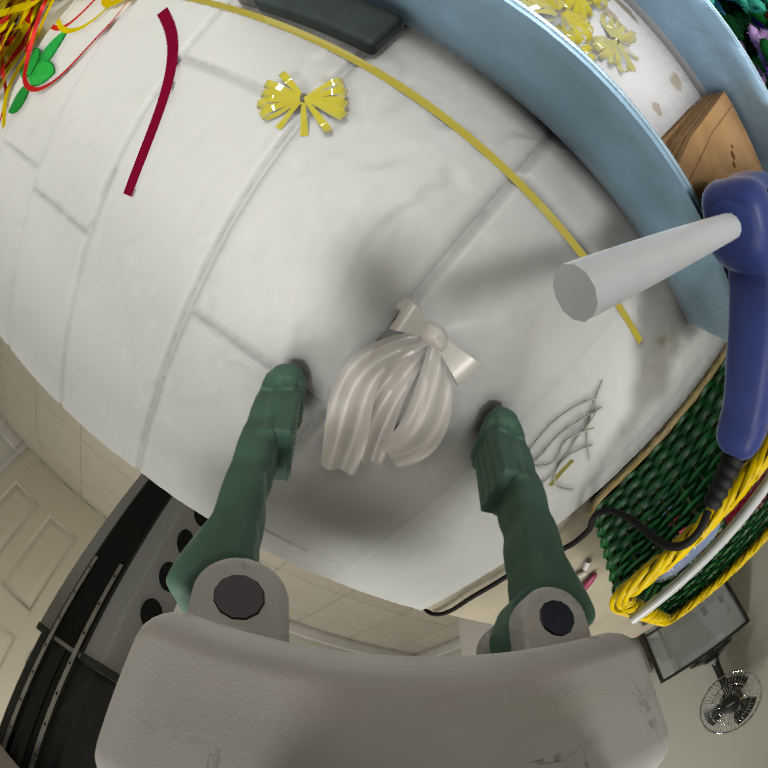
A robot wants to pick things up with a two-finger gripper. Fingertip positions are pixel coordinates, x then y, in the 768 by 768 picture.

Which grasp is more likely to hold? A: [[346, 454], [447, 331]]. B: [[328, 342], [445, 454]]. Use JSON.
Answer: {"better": "B", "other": "finger_hits_object"}

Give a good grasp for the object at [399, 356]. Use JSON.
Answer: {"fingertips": [[307, 376], [470, 418]]}

